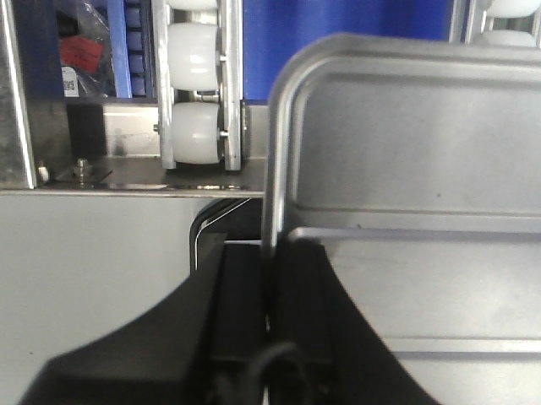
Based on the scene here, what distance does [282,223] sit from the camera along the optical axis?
0.404ft

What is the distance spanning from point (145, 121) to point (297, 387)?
18.5cm

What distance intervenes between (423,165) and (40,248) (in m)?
0.948

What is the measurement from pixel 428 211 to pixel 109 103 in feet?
0.575

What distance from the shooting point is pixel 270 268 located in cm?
10.7

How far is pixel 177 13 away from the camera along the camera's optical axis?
20.5cm

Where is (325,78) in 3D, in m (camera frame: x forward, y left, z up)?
(0.110, -0.016, 0.029)

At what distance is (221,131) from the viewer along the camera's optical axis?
8.30 inches

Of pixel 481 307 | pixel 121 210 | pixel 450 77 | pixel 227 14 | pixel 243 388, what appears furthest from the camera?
pixel 121 210

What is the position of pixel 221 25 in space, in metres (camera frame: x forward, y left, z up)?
(0.198, 0.020, 0.078)

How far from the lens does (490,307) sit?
14.6 centimetres

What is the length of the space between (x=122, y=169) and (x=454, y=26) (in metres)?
0.189

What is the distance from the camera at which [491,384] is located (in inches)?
5.94

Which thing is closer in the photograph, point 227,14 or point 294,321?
point 294,321

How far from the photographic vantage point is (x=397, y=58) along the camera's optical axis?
0.108 meters

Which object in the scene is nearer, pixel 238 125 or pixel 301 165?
pixel 301 165

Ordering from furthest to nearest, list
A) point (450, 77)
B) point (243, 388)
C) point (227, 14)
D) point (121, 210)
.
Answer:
point (121, 210)
point (227, 14)
point (450, 77)
point (243, 388)

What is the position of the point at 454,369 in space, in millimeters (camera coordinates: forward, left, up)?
(150, -69, -66)

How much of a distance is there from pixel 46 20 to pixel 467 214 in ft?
0.703

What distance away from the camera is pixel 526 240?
0.453ft

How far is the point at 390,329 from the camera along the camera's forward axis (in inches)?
5.77

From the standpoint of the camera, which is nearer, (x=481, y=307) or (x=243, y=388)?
(x=243, y=388)
